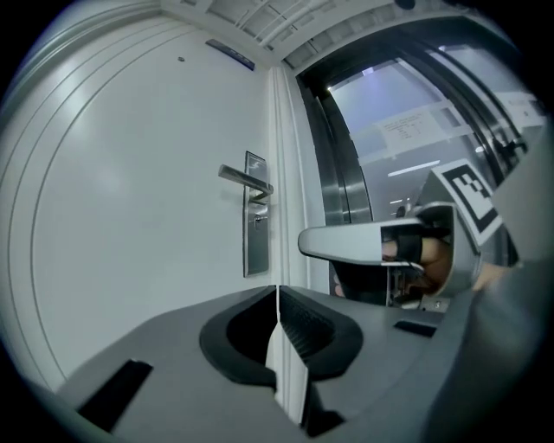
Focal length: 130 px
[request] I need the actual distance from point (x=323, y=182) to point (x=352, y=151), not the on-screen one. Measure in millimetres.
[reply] 267 millimetres.
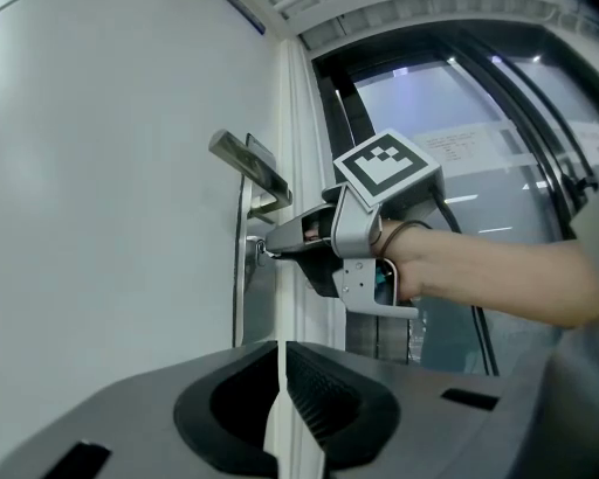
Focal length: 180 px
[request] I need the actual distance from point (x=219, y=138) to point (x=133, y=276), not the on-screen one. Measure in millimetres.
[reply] 138 millimetres.
